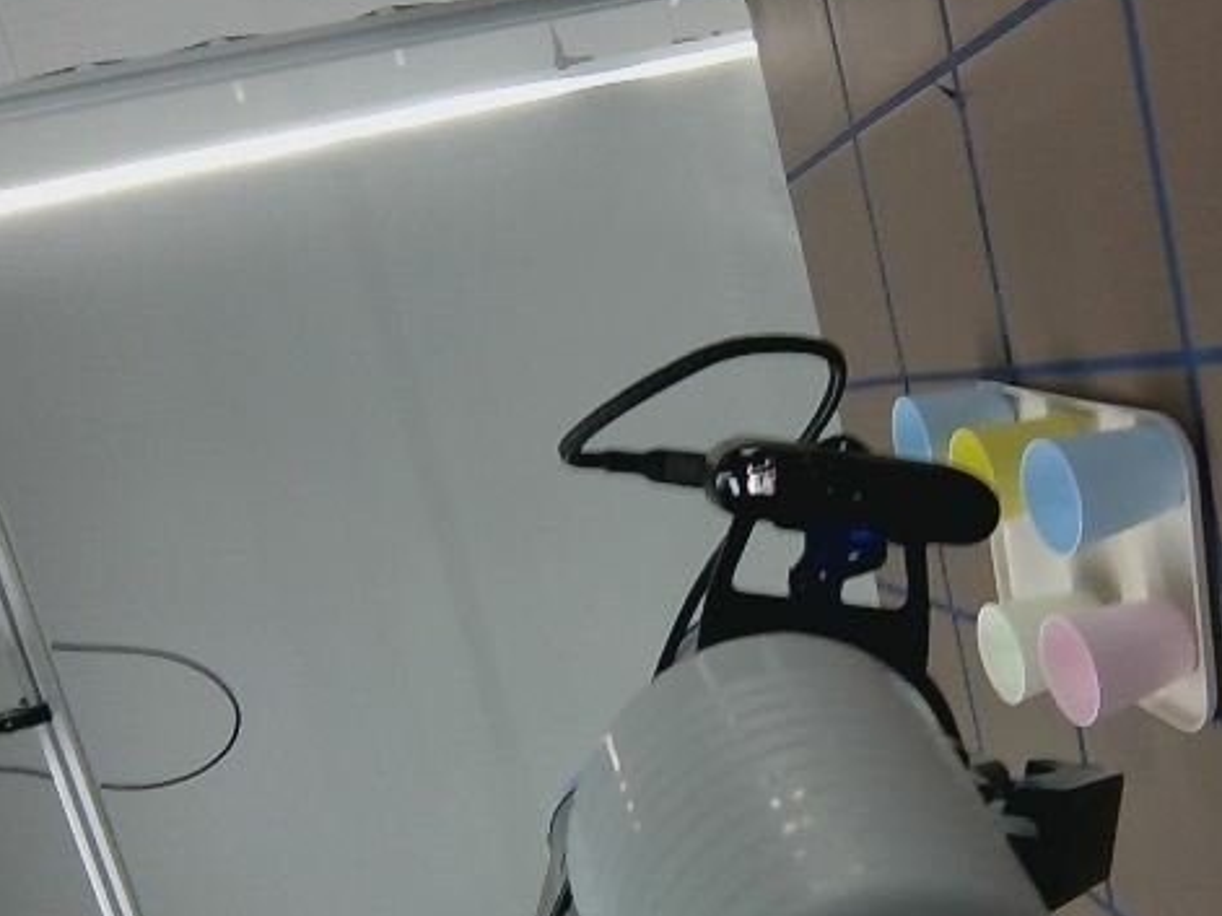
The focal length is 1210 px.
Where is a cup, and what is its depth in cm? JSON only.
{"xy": [1093, 486], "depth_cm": 73.9}
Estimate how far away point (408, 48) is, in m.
1.340
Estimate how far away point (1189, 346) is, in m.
0.729
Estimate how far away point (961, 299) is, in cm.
101.6
